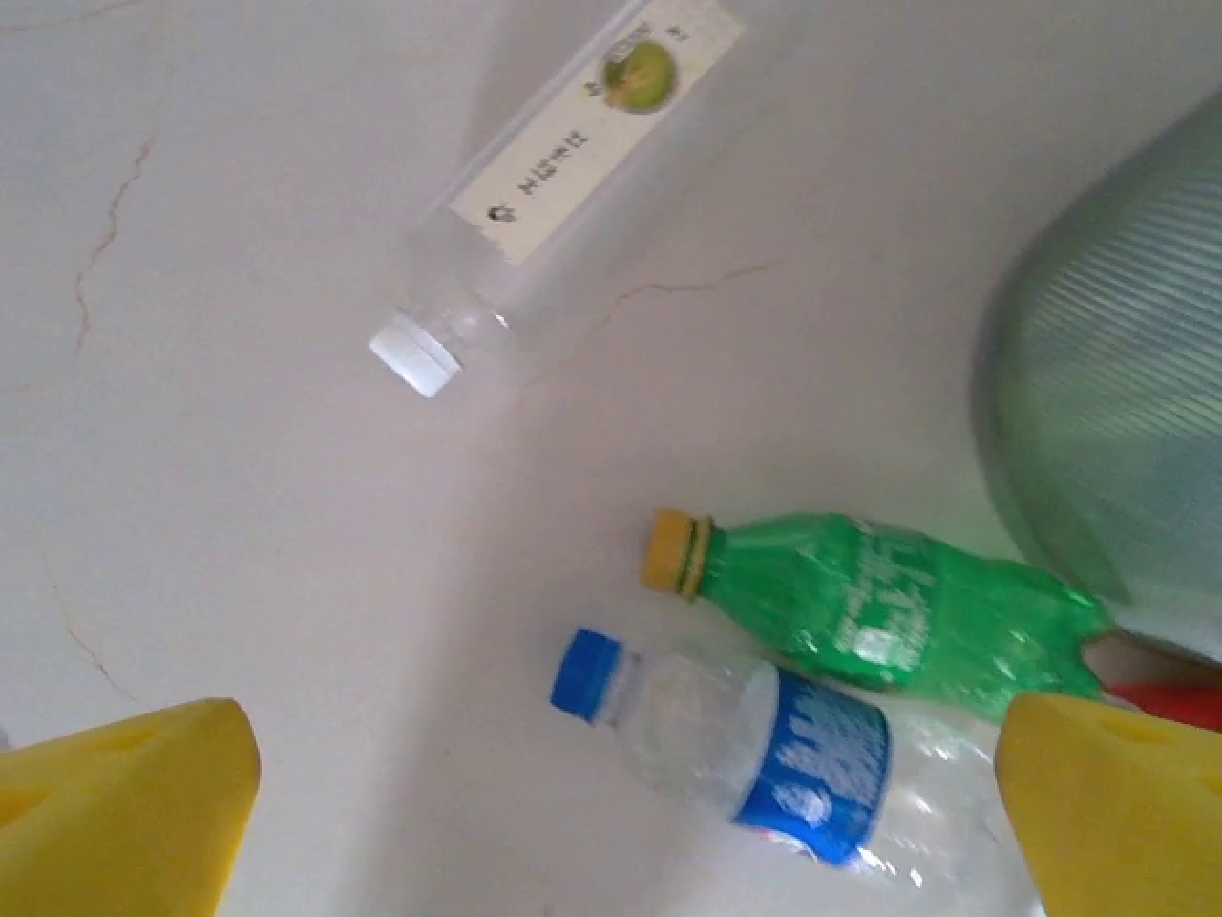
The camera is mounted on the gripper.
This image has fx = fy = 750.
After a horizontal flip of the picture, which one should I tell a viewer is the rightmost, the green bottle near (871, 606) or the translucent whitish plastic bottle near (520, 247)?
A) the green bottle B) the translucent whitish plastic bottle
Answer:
B
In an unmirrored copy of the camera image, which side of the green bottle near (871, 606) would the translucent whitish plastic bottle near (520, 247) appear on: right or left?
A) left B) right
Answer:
A
